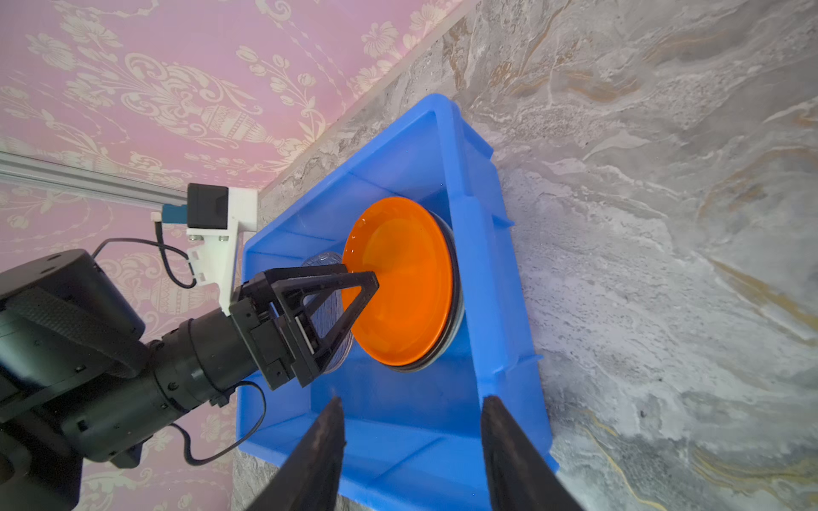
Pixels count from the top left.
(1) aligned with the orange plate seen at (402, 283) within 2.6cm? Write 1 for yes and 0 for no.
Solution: 0
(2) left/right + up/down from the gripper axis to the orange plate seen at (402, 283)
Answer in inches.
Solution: 0.3in left, 2.5in down
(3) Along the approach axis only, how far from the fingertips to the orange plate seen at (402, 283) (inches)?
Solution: around 6.8in
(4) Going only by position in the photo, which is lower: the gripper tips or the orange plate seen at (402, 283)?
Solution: the gripper tips
